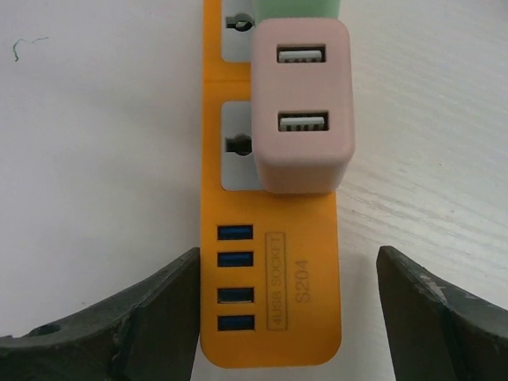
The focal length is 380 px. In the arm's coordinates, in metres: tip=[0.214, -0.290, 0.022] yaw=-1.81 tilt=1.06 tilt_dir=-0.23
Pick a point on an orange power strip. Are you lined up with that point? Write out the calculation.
Orange power strip: pixel (271, 295)
Going straight down, the gripper lands at: (293, 254)
Error right in the picture ~ -0.007 m
Error up in the picture ~ -0.015 m
Picture right, in the arm's axes = (cos(yaw), sin(yaw)) = (cos(-1.81), sin(-1.81)) = (-0.237, -0.972)
Picture up, in the arm's axes = (-sin(yaw), cos(yaw)) = (0.972, -0.237)
Move = error right * picture right + error up * picture up = -0.007 * (-0.237, -0.972) + (-0.015) * (0.972, -0.237) = (-0.013, 0.010) m
Target = tip + move = (0.214, -0.290) + (-0.013, 0.010) = (0.201, -0.280) m
Distance to move = sqrt((-0.013)**2 + 0.010**2) = 0.016 m
Lined up (within 0.02 m)? 0.016 < 0.02, so yes
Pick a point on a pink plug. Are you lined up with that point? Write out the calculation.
Pink plug: pixel (302, 104)
Going straight down, the gripper lands at: (293, 254)
Error right in the picture ~ 0.003 m
Error up in the picture ~ 0.037 m
Picture right, in the arm's axes = (cos(yaw), sin(yaw)) = (cos(-1.81), sin(-1.81)) = (-0.237, -0.972)
Picture up, in the arm's axes = (-sin(yaw), cos(yaw)) = (0.972, -0.237)
Move = error right * picture right + error up * picture up = 0.003 * (-0.237, -0.972) + 0.037 * (0.972, -0.237) = (0.035, -0.012) m
Target = tip + move = (0.214, -0.290) + (0.035, -0.012) = (0.249, -0.302) m
Distance to move = sqrt(0.035**2 + (-0.012)**2) = 0.037 m
Lined up (within 0.02 m)? 0.037 >= 0.02, so no
